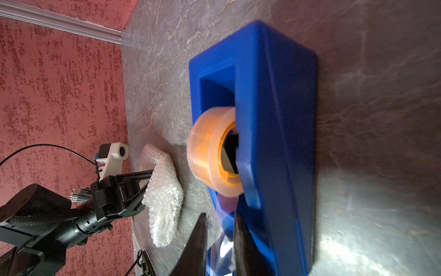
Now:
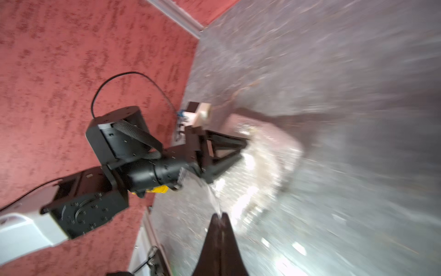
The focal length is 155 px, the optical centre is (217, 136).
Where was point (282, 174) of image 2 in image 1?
[176, 201]
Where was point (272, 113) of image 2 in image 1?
[171, 141]
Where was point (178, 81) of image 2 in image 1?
[117, 97]
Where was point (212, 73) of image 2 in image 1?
[136, 92]
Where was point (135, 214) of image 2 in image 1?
[123, 225]
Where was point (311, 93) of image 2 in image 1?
[184, 127]
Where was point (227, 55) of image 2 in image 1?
[140, 73]
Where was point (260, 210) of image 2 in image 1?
[172, 226]
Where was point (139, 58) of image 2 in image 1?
[65, 91]
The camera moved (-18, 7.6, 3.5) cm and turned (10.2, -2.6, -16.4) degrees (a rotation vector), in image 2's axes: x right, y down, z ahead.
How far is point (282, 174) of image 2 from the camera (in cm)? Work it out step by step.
Same point in image 1: (176, 201)
Lens distortion: small
With the camera's turn undone = (176, 201) rotated by (-10.2, 2.6, 16.4) degrees = (158, 220)
Parallax in x = 158 - 282 = -124 px
Pixels from centre = 158 - 217 = -59 px
Depth = (focal length × move right - pixels from centre × move ahead) / parallax = (155 × (-18) - (-59) × 3.5) / (-124) = (-2790 - (-206.5)) / (-124) = -2583.5 / (-124) = 20.8 cm
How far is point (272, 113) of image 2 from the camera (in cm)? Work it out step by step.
Same point in image 1: (171, 141)
Lens distortion: small
With the camera's turn undone = (171, 141) rotated by (-10.2, 2.6, 16.4) degrees = (174, 156)
Parallax in x = 174 - 272 = -98 px
Pixels from centre = 174 - 217 = -43 px
Depth = (focal length × move right - pixels from centre × move ahead) / parallax = (155 × (-18) - (-43) × 3.5) / (-98) = (-2790 - (-150.5)) / (-98) = -2639.5 / (-98) = 26.9 cm
